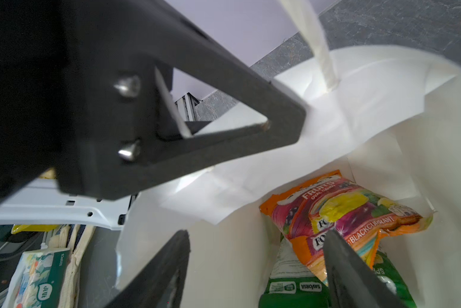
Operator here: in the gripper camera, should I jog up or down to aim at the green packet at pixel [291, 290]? Down.
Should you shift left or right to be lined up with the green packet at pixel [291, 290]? Right.
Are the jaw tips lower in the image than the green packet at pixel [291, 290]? Nope.
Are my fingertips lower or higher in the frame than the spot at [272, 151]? Lower.
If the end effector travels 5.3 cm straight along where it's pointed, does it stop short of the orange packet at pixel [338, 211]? Yep.
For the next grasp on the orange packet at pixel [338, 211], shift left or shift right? Right.
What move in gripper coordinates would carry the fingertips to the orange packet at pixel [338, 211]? Right 8.3 cm; down 7.0 cm; forward 8.2 cm.
